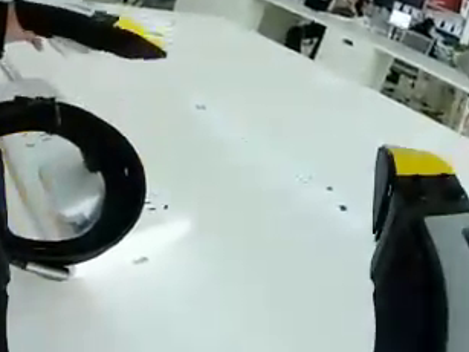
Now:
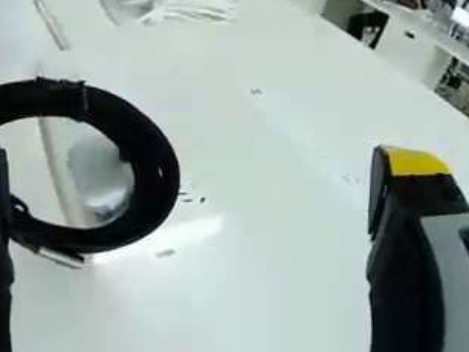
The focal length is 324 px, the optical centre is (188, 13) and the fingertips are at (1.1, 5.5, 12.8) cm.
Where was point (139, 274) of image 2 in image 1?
[118, 283]
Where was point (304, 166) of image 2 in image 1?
[262, 172]
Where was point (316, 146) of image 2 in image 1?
[271, 153]
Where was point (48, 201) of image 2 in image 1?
[21, 218]
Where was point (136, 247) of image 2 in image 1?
[113, 254]
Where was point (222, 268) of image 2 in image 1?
[197, 269]
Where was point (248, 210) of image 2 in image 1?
[212, 215]
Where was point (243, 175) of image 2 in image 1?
[203, 184]
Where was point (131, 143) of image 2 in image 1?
[101, 152]
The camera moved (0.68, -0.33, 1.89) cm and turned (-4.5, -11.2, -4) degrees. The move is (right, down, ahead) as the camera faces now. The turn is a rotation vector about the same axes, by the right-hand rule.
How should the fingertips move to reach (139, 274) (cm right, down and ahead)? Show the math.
Match in image 1: (118, 283)
Lens distortion: too large to triangulate
Depth by eye ≈ 14.7 cm
Right of the camera ≈ -3.0 cm
Down from the camera ≈ 15.8 cm
From the fingertips = (right, down, depth) - fingertips = (-3.0, 15.8, 14.7) - (1.1, 5.5, 12.8) = (-4.1, 10.3, 1.9) cm
Would the fingertips close on that exact spot? no
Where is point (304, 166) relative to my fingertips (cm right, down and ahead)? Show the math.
Match in image 1: (262, 172)
Lens distortion: too large to triangulate
Depth by eye ≈ 28.7 cm
Right of the camera ≈ 11.7 cm
Down from the camera ≈ 15.5 cm
From the fingertips = (right, down, depth) - fingertips = (11.7, 15.5, 28.7) - (1.1, 5.5, 12.8) = (10.6, 10.0, 15.9) cm
Would the fingertips close on that exact spot? no
